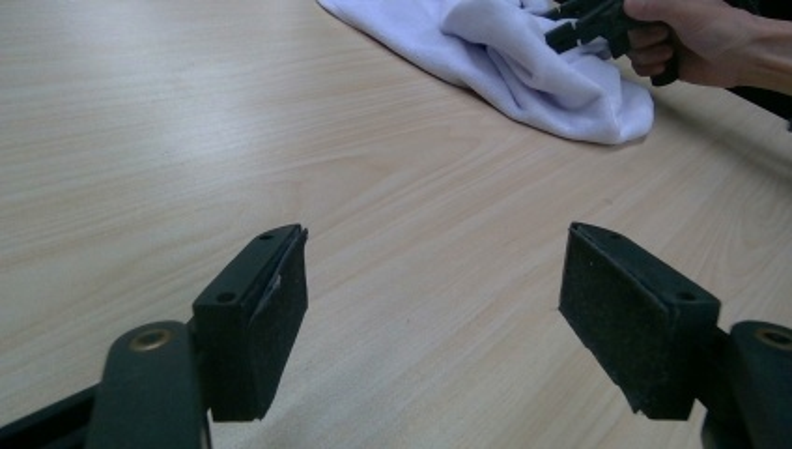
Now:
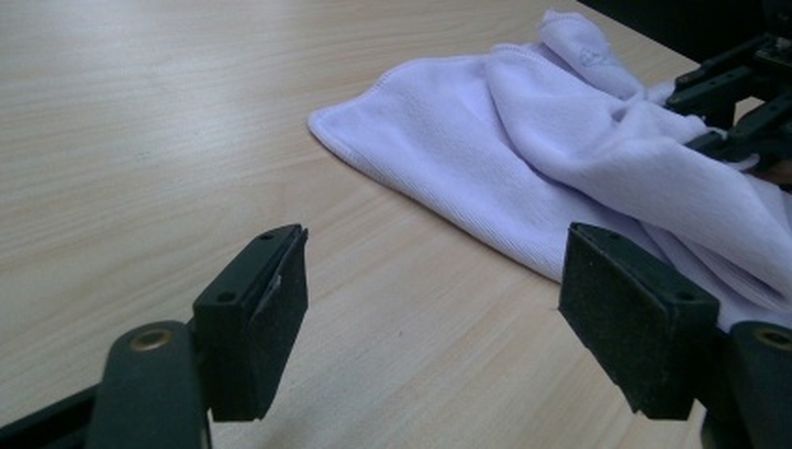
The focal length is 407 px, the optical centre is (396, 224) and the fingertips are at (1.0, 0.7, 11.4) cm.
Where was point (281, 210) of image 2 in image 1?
[296, 206]
